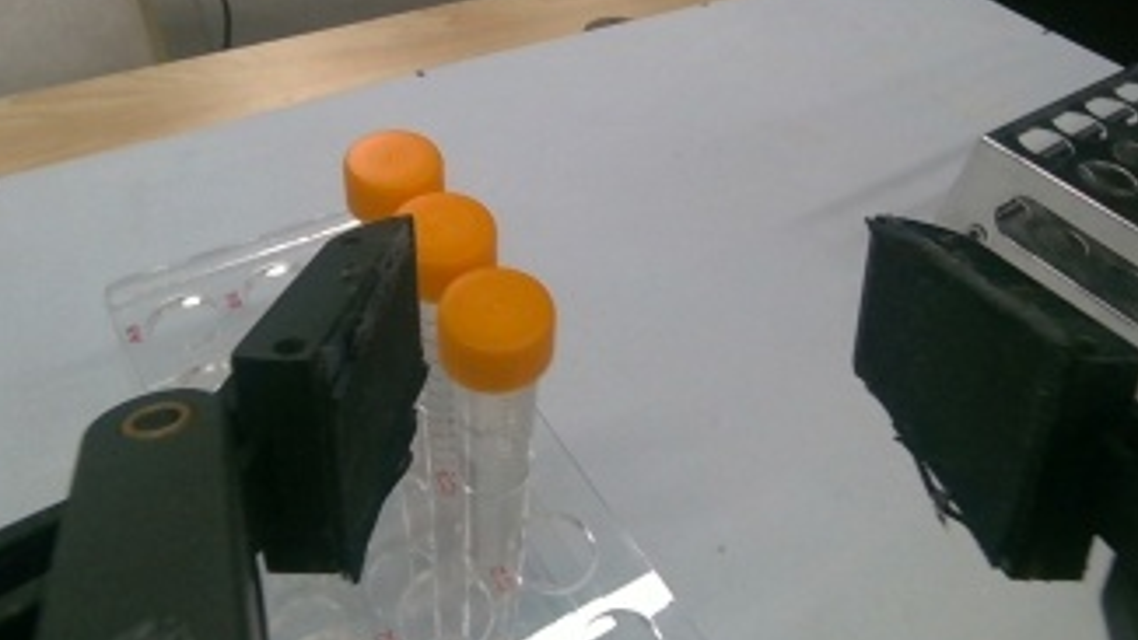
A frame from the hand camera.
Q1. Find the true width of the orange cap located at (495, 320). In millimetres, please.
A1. roughly 19 mm

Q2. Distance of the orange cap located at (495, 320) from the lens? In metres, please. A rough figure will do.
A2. Its depth is about 0.13 m.

